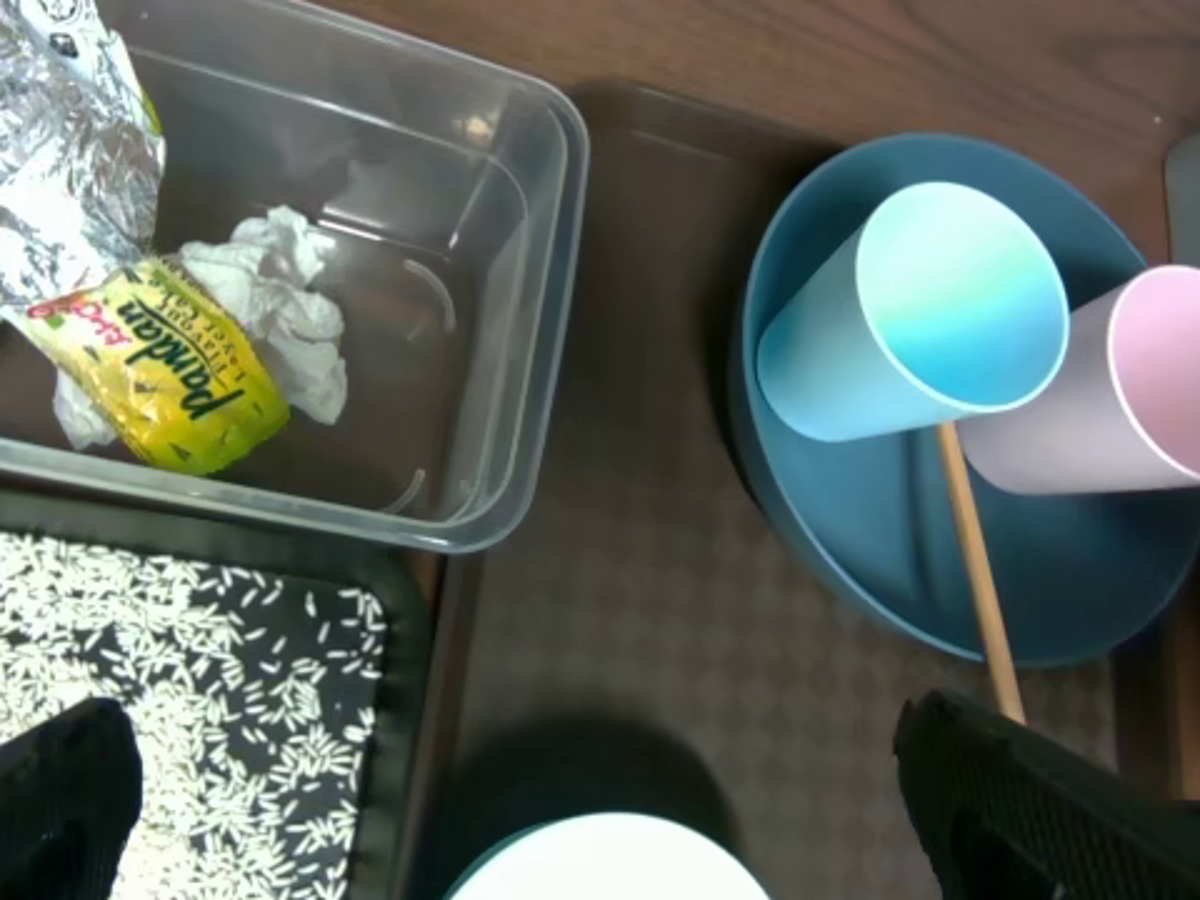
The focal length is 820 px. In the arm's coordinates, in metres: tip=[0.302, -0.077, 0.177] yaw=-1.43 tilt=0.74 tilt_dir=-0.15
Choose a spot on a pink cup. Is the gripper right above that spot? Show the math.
Pink cup: at (1166, 408)
Spot straight below the gripper: (367, 684)
Gap right in the picture ≈ 0.275 m
Gap up in the picture ≈ 0.100 m
Picture right, in the arm's axes = (cos(yaw), sin(yaw)) = (cos(-1.43), sin(-1.43)) = (0.140, -0.990)
Picture up, in the arm's axes = (-sin(yaw), cos(yaw)) = (0.990, 0.140)
Move = gap right × picture right + gap up × picture up = 0.275 × (0.140, -0.990) + 0.100 × (0.990, 0.140) = (0.138, -0.258) m
Target = tip + move = (0.302, -0.077) + (0.138, -0.258) = (0.440, -0.335) m
Length of the move = √(0.138² + (-0.258)²) = 0.293 m
Lined up (within 0.02 m)? 0.293 ≥ 0.02, so no
